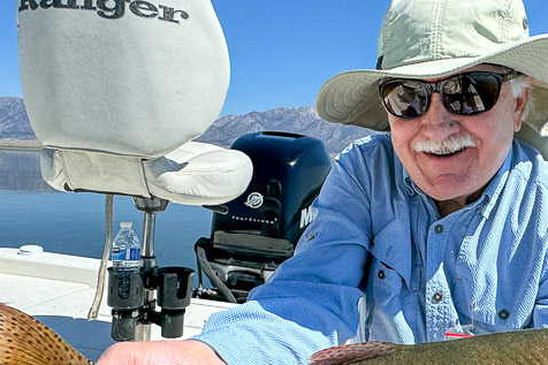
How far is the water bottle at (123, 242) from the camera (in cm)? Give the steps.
Opposite edges: (127, 221), (124, 268)
True span ≈ 9.1 cm
Span in pixels = √((127 − 124)² + (268 − 221)²) = 47 px
Focal length ≈ 710 px
Depth = focal length × true span / span in pixels = 710 × 9.1 / 47 = 137.5 cm
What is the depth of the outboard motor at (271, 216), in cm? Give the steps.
Opposite edges: (290, 132), (228, 302)
True span ≈ 39.9 cm
Span in pixels = √((290 − 228)² + (302 − 132)²) = 181 px
Depth = focal length × true span / span in pixels = 710 × 39.9 / 181 = 156.5 cm
